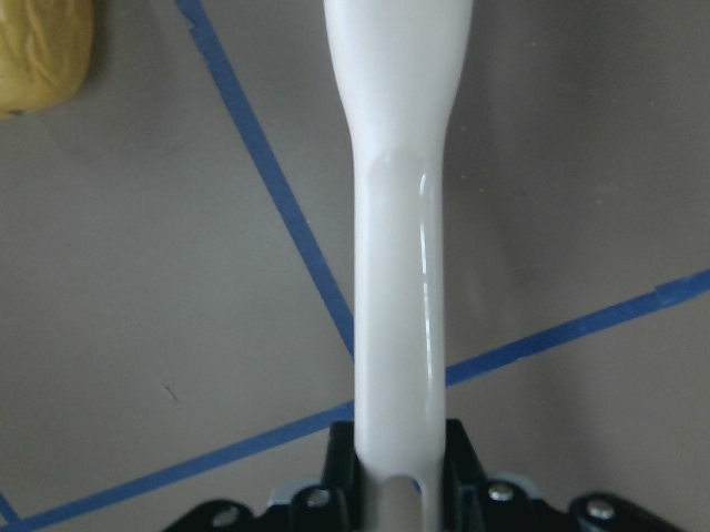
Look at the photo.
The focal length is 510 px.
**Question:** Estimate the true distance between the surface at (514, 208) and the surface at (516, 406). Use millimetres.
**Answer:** It comes to 98 mm.

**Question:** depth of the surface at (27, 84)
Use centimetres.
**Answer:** Roughly 19.5 cm from the viewpoint.

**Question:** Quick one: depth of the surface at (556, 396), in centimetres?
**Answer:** 24.8 cm.

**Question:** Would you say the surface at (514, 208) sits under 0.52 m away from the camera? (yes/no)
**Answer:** Yes

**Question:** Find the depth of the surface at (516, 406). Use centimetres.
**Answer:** That's 25.1 cm.

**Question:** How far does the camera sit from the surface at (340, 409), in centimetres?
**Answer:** Roughly 26.0 cm from the viewpoint.

